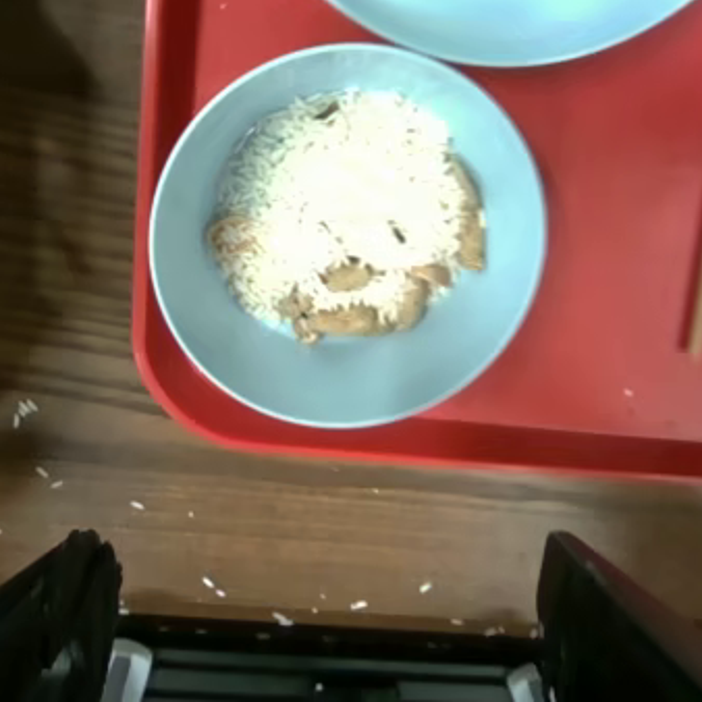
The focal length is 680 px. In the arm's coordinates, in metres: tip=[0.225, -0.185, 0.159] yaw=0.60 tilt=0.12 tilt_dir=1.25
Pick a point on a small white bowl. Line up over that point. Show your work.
Small white bowl: pixel (349, 235)
Where the gripper would land: (284, 258)
Gap right in the picture ≈ 0.023 m
Gap up in the picture ≈ 0.009 m
Picture right, in the arm's axes = (cos(yaw), sin(yaw)) = (cos(0.60), sin(0.60)) = (0.825, 0.565)
Picture up, in the arm's axes = (-sin(yaw), cos(yaw)) = (-0.565, 0.825)
Move = gap right × picture right + gap up × picture up = 0.023 × (0.825, 0.565) + 0.009 × (-0.565, 0.825) = (0.014, 0.020) m
New position = tip + move = (0.225, -0.185) + (0.014, 0.020) = (0.239, -0.165) m
Length of the move = √(0.014² + 0.020²) = 0.024 m
Lined up to begin with (within 0.02 m)? 0.024 ≥ 0.02, so no
